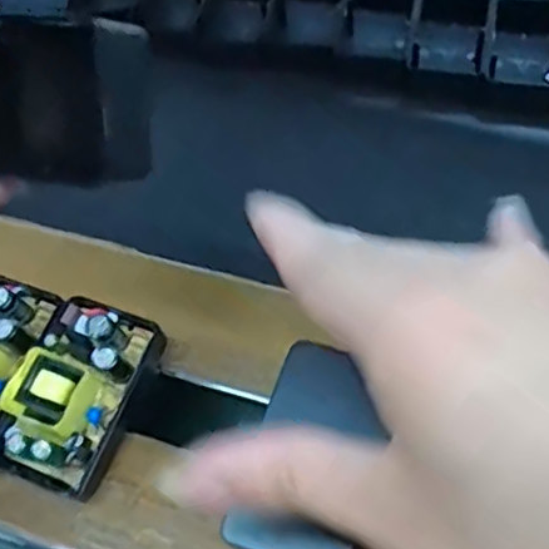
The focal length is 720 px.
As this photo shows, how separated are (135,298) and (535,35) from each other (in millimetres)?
293

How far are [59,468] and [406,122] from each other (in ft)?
0.863

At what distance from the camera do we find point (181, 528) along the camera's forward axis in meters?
0.253

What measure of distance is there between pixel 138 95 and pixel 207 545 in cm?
15.2

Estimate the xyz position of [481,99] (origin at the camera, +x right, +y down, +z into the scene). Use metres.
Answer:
(0.115, -0.096, 0.406)

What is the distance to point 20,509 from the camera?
0.267m

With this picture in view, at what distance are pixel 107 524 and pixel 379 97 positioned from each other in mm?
280

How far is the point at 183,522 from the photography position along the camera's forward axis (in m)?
0.254

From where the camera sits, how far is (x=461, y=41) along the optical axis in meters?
0.439

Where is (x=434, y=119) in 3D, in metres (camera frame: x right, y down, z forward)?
(0.089, -0.085, 0.409)

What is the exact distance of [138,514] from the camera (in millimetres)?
258

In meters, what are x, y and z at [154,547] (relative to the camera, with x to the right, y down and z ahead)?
(-0.043, 0.097, 0.251)

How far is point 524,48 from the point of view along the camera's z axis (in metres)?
0.433

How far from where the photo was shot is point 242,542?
214 mm

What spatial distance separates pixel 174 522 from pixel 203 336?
80 millimetres

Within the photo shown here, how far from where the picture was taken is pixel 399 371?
136 mm

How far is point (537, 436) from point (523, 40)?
36.8 centimetres

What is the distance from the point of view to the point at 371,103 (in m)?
0.420
